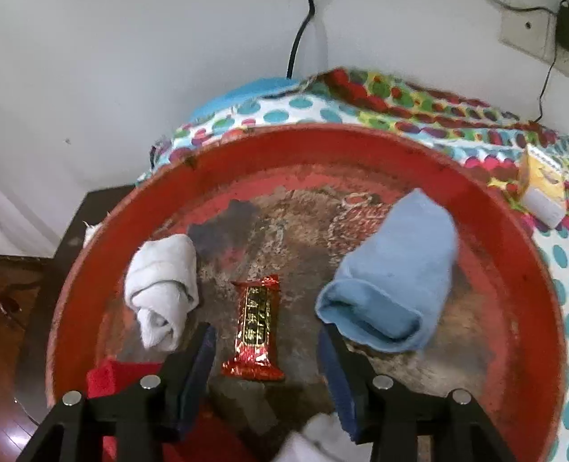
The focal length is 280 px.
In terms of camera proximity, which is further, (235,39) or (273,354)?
(235,39)

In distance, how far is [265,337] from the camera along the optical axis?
134 millimetres

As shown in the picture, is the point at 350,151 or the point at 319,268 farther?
the point at 350,151

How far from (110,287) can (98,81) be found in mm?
355

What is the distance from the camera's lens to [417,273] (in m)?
0.126

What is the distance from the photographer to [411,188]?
20.3cm

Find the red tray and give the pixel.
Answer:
[509,232]

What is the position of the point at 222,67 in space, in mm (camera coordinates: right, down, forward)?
(-78, -220, 315)

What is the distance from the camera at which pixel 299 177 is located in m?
0.227

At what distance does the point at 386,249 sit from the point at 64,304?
0.670 feet

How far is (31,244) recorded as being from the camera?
0.809 m

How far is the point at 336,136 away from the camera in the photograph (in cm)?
21.0

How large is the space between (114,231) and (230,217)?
92 millimetres

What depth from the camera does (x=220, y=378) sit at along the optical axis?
0.453 ft

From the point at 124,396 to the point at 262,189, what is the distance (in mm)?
186

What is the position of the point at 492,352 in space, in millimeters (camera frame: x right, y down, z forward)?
(133, 72, 124)

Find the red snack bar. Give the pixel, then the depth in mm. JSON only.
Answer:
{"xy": [255, 326], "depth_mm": 136}

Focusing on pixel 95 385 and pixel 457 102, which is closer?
pixel 95 385

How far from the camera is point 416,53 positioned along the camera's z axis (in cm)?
26.7
